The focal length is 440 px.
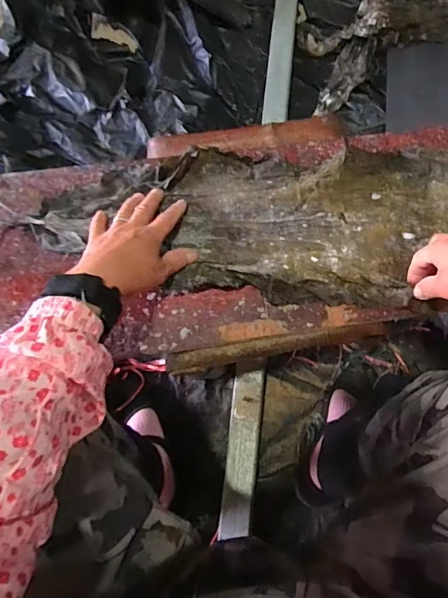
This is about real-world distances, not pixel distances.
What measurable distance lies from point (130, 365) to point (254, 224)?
412mm

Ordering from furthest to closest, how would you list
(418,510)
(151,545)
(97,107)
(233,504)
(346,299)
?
(97,107)
(233,504)
(346,299)
(151,545)
(418,510)

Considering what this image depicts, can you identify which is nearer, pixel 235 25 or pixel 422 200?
pixel 422 200

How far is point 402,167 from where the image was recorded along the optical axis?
50.7 centimetres

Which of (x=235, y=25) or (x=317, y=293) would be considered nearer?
(x=317, y=293)

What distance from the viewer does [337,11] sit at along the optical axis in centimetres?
94.4

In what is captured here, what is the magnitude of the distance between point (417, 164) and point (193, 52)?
0.635m

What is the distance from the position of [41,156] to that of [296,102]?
53.2cm

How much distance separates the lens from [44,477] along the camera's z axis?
1.150ft

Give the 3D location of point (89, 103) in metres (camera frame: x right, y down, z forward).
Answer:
(-0.259, -0.402, 0.925)

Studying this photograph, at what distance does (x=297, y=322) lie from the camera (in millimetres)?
492

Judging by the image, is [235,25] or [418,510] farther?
[235,25]

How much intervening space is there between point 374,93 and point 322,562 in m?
0.868

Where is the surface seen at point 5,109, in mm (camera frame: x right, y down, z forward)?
(-417, -382, 933)

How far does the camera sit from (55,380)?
0.365m

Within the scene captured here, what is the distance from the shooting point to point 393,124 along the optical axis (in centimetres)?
84.9

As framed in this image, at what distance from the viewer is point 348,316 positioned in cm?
48.7

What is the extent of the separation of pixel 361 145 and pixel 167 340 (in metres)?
0.346

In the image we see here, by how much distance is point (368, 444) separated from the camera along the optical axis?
0.567 metres

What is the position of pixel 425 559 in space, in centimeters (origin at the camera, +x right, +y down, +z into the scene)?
(17.4, 21.8, 36.2)

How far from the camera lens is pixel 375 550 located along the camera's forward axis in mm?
384

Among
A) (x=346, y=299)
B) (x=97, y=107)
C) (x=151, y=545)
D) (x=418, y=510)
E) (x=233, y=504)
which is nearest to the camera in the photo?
(x=418, y=510)

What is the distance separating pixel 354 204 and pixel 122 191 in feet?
0.917
